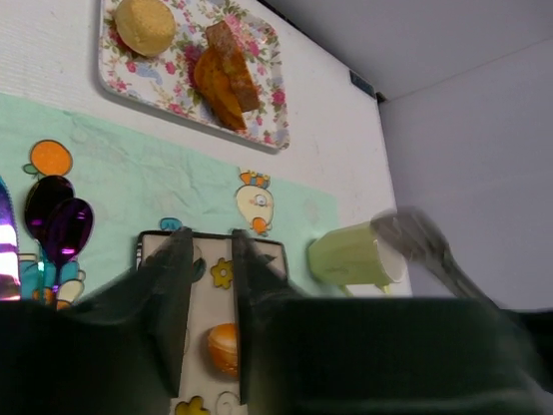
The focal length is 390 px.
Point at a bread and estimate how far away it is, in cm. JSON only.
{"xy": [224, 347], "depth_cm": 36.8}
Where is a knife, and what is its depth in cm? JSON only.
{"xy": [4, 244], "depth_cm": 29.4}
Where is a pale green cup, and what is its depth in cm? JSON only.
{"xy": [348, 254], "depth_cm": 49.8}
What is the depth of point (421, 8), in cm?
68.3
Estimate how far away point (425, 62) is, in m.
0.81
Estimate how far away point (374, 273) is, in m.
0.48
